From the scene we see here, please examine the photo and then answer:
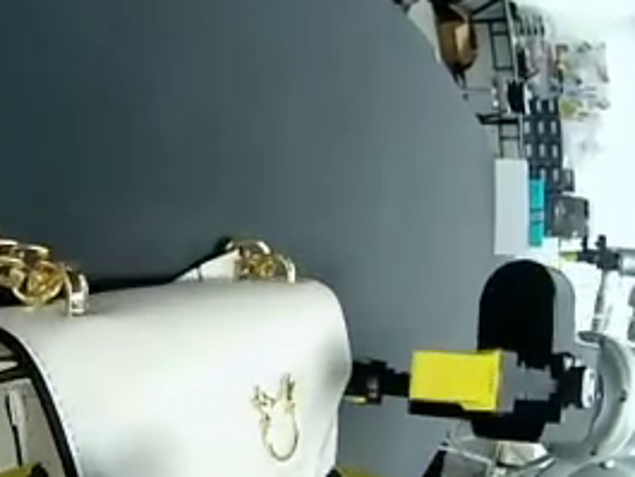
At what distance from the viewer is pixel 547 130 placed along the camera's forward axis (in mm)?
4954

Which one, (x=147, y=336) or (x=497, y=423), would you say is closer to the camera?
(x=147, y=336)

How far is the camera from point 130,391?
12.0cm

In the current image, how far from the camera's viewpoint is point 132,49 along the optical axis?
0.668 ft

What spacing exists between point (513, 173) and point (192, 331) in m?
1.636

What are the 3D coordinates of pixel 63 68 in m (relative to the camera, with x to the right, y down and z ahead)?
(-0.093, -0.068, 0.170)

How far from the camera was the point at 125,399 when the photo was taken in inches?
4.62

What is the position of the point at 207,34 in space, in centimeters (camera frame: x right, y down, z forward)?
(-5.3, -10.9, 25.1)

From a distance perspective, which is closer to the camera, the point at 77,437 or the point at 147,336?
the point at 77,437

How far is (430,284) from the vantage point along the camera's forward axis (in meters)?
0.699

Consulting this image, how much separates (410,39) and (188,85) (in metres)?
0.484

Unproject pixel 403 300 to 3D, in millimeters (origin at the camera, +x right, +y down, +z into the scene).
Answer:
(101, 69, 579)

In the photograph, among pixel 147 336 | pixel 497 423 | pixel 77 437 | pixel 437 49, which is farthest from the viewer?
pixel 437 49

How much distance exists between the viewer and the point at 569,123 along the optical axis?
16.255 feet

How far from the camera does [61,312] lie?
0.121m

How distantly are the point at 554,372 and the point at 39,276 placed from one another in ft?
0.887

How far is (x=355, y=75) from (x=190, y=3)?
22.7cm

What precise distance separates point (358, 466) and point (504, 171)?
4.392 ft

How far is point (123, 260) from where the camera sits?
0.652ft

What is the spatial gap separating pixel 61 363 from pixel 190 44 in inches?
7.30

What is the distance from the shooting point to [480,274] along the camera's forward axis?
120.7 centimetres

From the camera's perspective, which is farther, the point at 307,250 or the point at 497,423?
the point at 307,250

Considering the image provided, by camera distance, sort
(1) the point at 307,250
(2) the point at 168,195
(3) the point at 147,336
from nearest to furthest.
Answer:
(3) the point at 147,336 → (2) the point at 168,195 → (1) the point at 307,250
